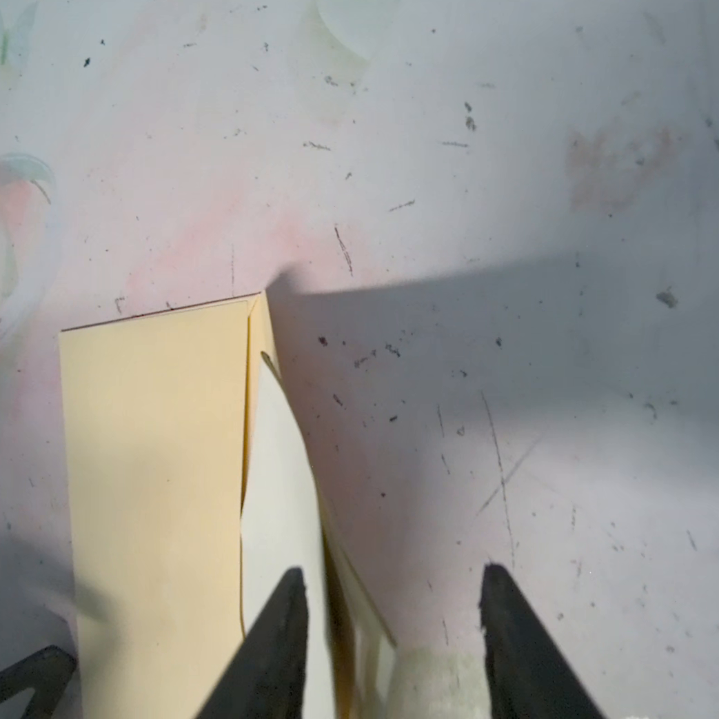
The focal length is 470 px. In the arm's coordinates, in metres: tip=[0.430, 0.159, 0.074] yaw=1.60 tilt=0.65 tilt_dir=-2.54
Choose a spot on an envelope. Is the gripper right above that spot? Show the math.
Envelope: at (199, 513)
Where the gripper would land: (453, 505)
Error right in the image ≈ -0.102 m
Error up in the image ≈ -0.013 m
Image right, in the arm's axes = (cos(yaw), sin(yaw)) = (cos(1.60), sin(1.60)) = (-0.029, 1.000)
Image up, in the arm's axes = (-sin(yaw), cos(yaw)) = (-1.000, -0.029)
Move = error right × image right + error up × image up = -0.102 × (-0.029, 1.000) + (-0.013) × (-1.000, -0.029) = (0.016, -0.102) m
New position = tip + move = (0.430, 0.159) + (0.016, -0.102) = (0.446, 0.057) m
Length of the move = √(0.016² + (-0.102)²) = 0.103 m
Lined up (within 0.02 m)? 0.103 ≥ 0.02, so no
